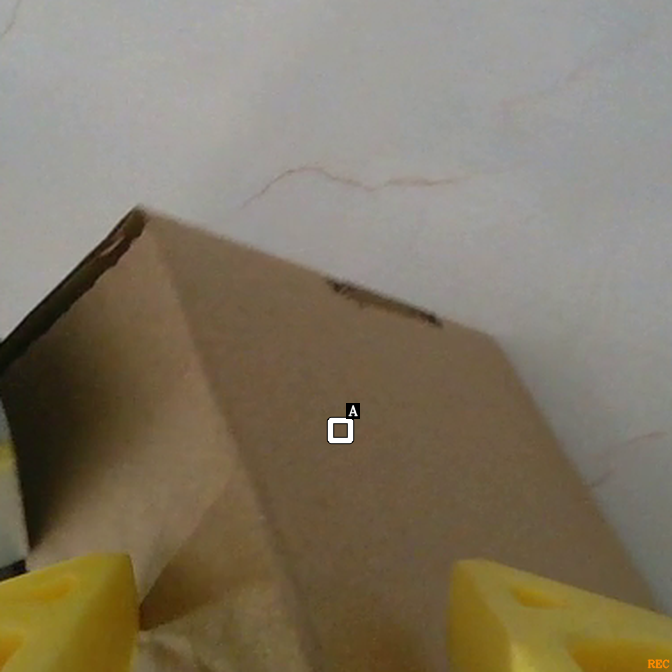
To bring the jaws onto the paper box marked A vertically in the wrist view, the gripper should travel 0.3 inches up.
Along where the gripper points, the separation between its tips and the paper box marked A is 1.1 inches.
